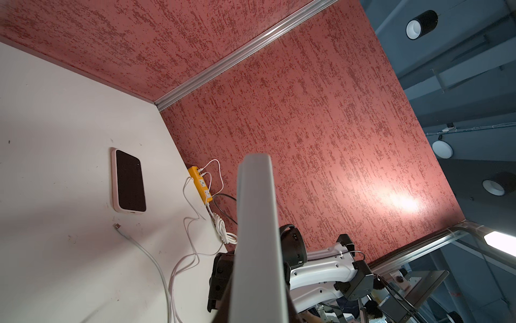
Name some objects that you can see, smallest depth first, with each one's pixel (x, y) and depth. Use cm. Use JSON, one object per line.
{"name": "smartphone", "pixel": [128, 195], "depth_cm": 40.6}
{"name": "white cable", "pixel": [187, 221], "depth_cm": 59.2}
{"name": "yellow power strip", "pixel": [202, 188], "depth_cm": 76.8}

